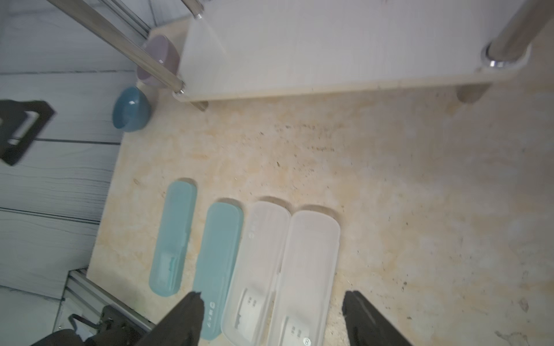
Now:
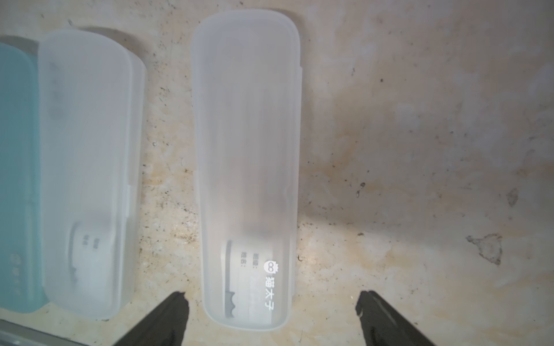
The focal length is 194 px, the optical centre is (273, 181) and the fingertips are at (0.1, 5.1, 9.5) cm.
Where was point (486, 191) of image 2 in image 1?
[500, 297]
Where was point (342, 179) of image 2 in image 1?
[390, 278]
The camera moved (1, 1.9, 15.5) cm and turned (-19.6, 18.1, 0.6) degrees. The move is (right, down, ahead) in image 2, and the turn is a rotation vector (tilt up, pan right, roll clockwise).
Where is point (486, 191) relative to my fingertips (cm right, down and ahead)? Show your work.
In image 1: (500, 297)
Lens distortion: small
With the camera's turn undone = (500, 297) rotated by (19.6, -18.1, -0.6) degrees = (378, 203)
Disparity in x = 378 - 486 = -108 px
Pixels from centre = 378 - 273 = 105 px
Depth = (focal length * move right - pixels from centre * move ahead) / disparity = (194 * 1 - 105 * 15.5) / (-108) = (194 - 1627.5) / (-108) = -1433.5 / (-108) = 13.3 cm
Right of the camera = (x - centre x) * depth / focal length = (486 - 273) * 13.3 / 194 = 14.6 cm
Down from the camera = (y - centre y) * depth / focal length = (191 - 181) * 13.3 / 194 = 0.7 cm
Offset = (right, down, depth) - fingertips = (14.6, 0.7, 13.3) - (0.1, 5.1, 9.5) = (14.5, -4.4, 3.8) cm
Between the fingers? no
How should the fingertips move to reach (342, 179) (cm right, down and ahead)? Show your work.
In image 1: (390, 278)
Lens distortion: small, but non-square pixels can throw off triangulation
Estimated depth: about 14.4 cm
Right of the camera = (x - centre x) * depth / focal length = (342 - 273) * 14.4 / 194 = 5.1 cm
Down from the camera = (y - centre y) * depth / focal length = (179 - 181) * 14.4 / 194 = -0.1 cm
Offset = (right, down, depth) - fingertips = (5.1, -0.1, 14.4) - (0.1, 5.1, 9.5) = (5.0, -5.2, 4.9) cm
Between the fingers? no
